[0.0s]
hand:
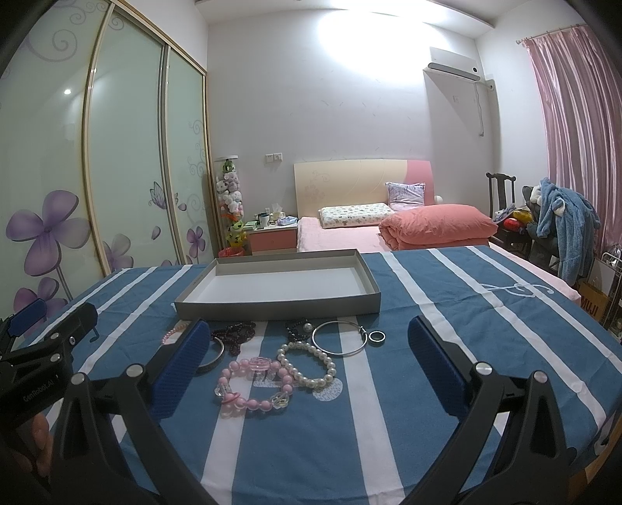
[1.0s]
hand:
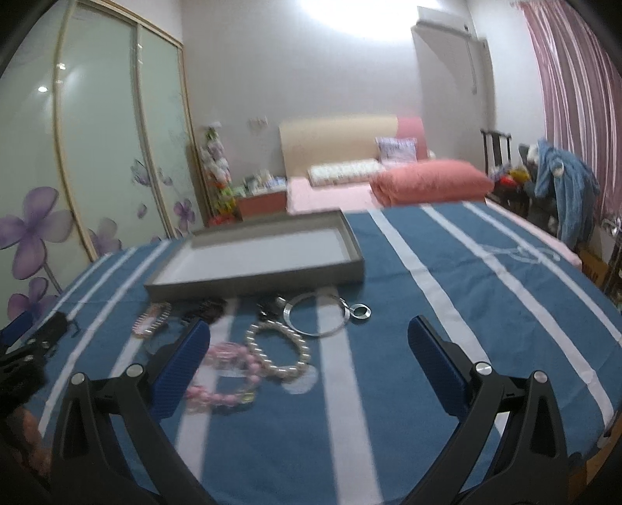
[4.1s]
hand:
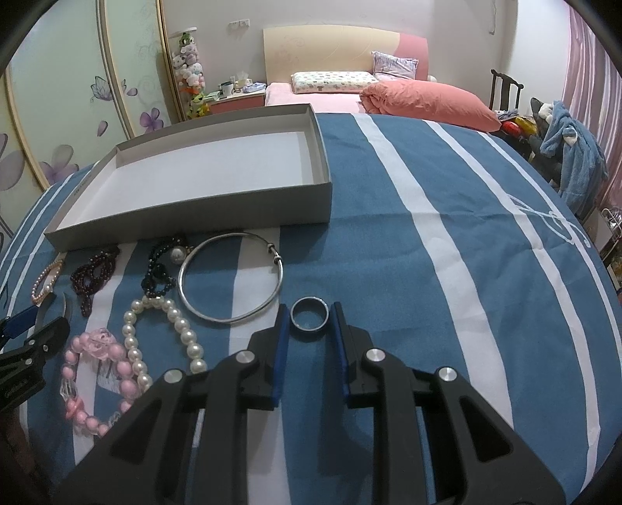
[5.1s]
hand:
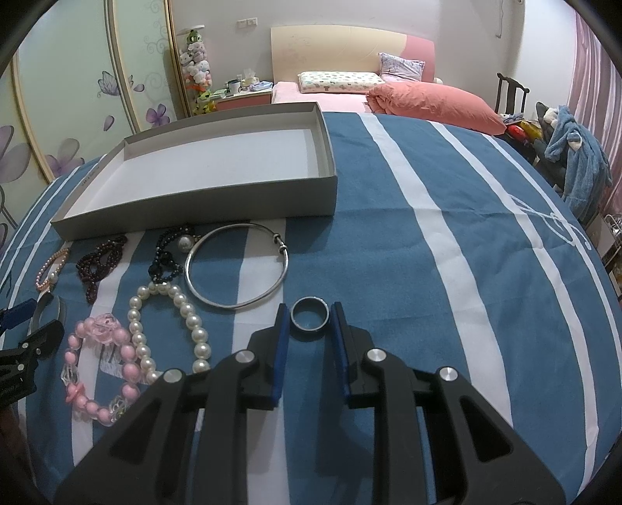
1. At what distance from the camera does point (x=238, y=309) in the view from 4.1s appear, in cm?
About 13cm
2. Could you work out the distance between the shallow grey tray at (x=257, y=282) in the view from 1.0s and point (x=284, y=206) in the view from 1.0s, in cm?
About 185cm
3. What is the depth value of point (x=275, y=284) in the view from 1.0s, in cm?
About 30cm
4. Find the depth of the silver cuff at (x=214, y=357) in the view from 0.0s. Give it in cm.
About 27cm
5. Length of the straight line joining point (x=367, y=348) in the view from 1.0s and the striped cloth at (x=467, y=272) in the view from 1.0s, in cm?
About 19cm
